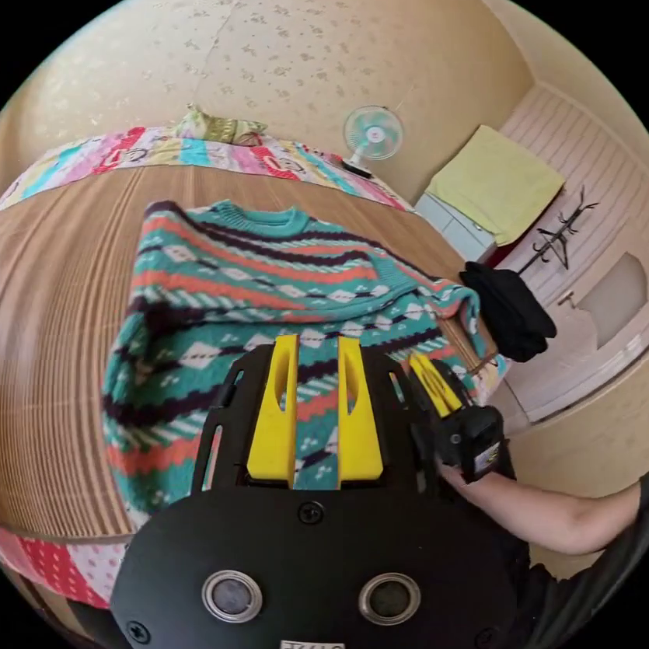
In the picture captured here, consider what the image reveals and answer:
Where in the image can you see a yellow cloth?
(497,183)

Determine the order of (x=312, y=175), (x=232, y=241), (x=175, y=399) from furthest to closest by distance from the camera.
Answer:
(x=312, y=175), (x=232, y=241), (x=175, y=399)

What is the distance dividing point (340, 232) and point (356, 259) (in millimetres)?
147

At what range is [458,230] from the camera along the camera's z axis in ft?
6.660

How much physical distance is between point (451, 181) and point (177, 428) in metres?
2.963

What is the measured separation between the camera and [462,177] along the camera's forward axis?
1874 mm

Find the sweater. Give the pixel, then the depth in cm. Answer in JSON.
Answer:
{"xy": [256, 304], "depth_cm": 32.4}

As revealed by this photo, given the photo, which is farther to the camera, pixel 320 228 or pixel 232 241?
pixel 320 228

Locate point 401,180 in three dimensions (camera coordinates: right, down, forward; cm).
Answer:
(84.5, -159.5, 206.7)

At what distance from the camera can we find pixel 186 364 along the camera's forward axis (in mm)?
247

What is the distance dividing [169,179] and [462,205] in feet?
8.324

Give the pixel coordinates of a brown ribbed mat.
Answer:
(38, 288)

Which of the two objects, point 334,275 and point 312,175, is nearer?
point 334,275

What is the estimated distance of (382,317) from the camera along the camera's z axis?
44.0cm

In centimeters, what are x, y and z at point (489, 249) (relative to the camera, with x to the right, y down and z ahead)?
(167.7, -80.0, 181.7)

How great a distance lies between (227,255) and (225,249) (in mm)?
21

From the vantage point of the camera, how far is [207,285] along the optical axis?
0.968 feet

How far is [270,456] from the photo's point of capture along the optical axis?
0.205 ft

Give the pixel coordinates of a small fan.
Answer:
(372, 134)

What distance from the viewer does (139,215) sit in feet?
1.245

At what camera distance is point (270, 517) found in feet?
0.133

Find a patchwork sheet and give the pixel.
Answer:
(139, 144)

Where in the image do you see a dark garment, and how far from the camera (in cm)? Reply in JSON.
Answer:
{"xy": [508, 312], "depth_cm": 68.5}
